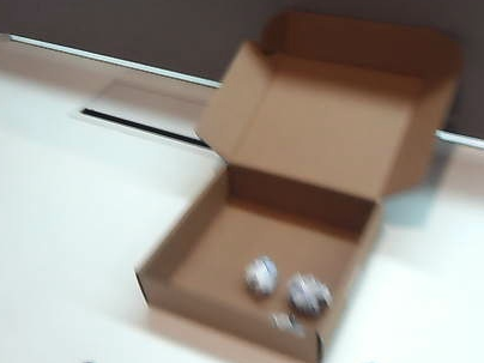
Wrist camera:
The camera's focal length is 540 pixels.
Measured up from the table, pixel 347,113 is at 9.2 centimetres.
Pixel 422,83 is 11.6 centimetres above the table.
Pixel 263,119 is 8.1 centimetres above the table.
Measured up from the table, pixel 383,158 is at 7.6 centimetres.
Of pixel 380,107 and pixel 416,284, pixel 416,284 is lower.
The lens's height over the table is 49.5 centimetres.
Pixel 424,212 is 0.0 centimetres above the table.
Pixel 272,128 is 7.7 centimetres above the table.
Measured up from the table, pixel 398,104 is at 10.2 centimetres.
